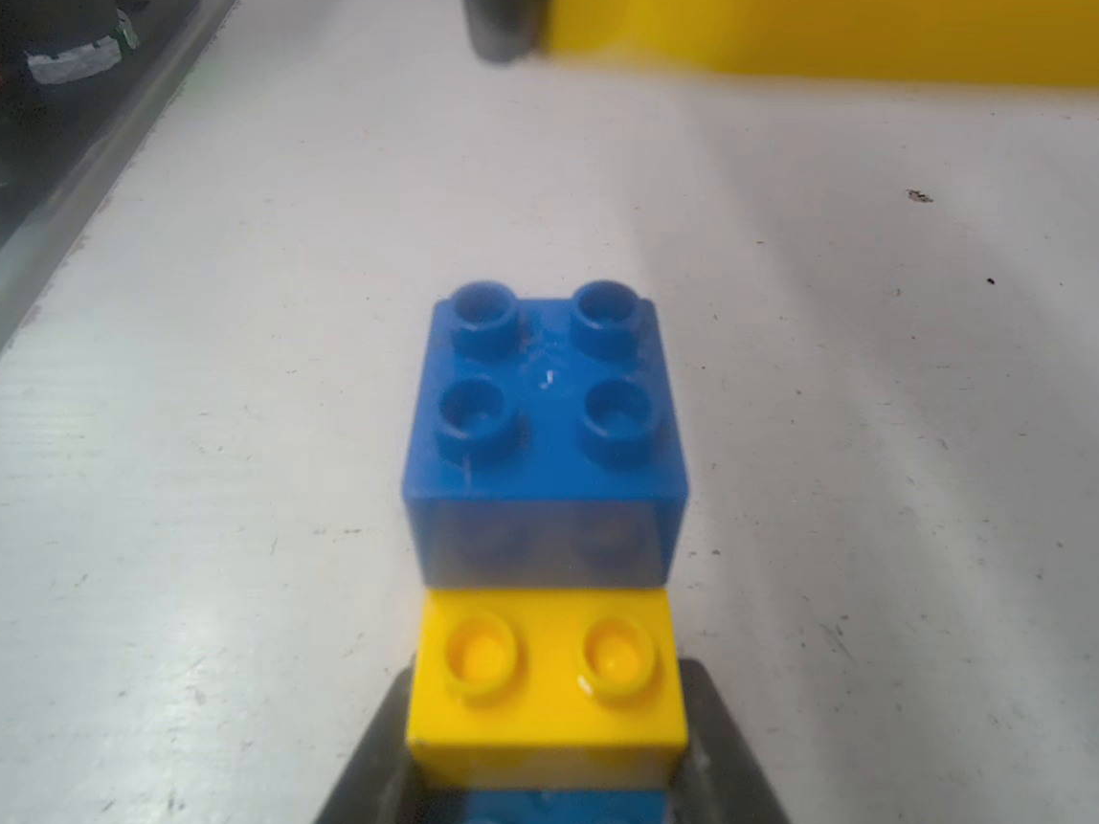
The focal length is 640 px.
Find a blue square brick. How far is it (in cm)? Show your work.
Position in the image: (548, 457)
Endpoints: (413, 434), (678, 434)
Span in the image = 678 - 413 = 265 px
Physical span ≈ 3.1 cm
Depth = focal length * physical span / span in the image = 640 * 3.1 / 265 = 7.5 cm
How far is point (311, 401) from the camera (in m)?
0.166
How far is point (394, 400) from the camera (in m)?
0.169
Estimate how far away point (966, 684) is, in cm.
13.4
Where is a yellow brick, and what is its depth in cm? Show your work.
Position in the image: (548, 701)
Endpoints: (413, 689), (680, 689)
Span in the image = 680 - 413 = 267 px
Physical span ≈ 3.0 cm
Depth = focal length * physical span / span in the image = 640 * 3.0 / 267 = 7.2 cm
